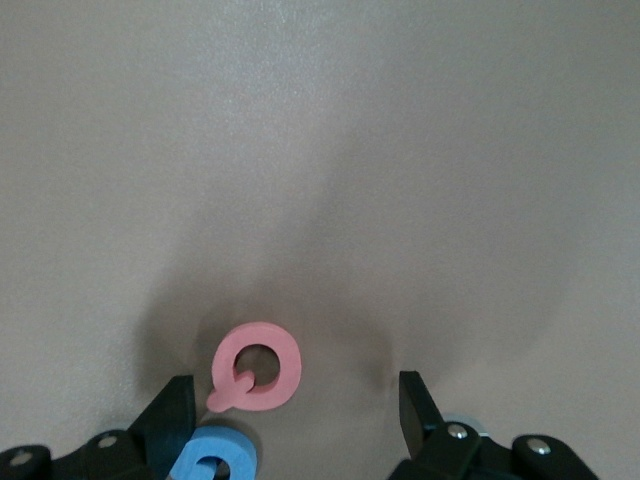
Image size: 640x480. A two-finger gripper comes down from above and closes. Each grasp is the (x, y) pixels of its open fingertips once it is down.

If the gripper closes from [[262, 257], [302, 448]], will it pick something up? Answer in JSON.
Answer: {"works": true}

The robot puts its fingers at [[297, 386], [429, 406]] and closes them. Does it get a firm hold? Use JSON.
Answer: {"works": false, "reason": "finger_hits_object"}

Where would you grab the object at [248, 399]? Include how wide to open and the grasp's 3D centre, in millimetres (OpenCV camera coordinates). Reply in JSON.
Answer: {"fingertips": [[188, 348], [329, 373]], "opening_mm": 54, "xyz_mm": [-24, 46, 147]}

